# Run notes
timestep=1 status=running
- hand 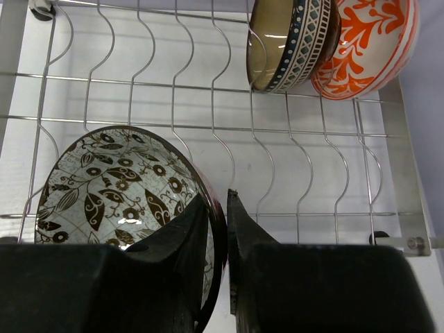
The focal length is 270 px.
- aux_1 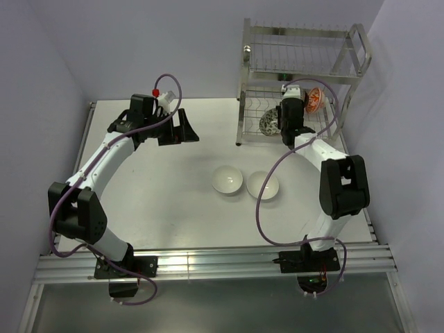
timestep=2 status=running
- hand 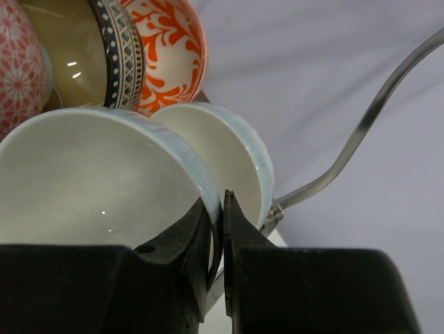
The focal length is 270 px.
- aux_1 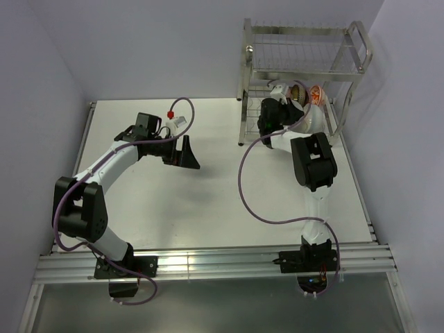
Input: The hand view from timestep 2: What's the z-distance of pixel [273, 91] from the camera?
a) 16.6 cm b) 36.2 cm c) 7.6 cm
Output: b
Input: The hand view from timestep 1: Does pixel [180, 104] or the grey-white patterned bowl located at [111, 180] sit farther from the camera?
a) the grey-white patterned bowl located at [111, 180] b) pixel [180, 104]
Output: b
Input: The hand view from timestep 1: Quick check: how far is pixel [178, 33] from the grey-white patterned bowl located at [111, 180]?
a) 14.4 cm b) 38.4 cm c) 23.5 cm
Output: c
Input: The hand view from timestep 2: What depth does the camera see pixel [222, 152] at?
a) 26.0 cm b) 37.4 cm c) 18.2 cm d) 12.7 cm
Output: c
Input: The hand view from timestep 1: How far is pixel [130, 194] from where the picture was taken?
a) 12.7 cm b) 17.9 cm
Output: b
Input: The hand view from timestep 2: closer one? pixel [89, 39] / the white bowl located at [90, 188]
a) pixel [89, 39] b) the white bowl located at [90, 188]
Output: b
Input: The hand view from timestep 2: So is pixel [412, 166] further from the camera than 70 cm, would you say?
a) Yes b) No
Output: b
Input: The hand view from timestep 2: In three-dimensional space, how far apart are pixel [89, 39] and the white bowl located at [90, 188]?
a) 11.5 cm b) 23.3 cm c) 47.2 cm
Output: a
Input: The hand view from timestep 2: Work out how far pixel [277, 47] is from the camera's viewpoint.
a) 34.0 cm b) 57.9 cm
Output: a
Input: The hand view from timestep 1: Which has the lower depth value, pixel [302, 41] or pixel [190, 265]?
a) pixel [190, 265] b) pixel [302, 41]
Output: a
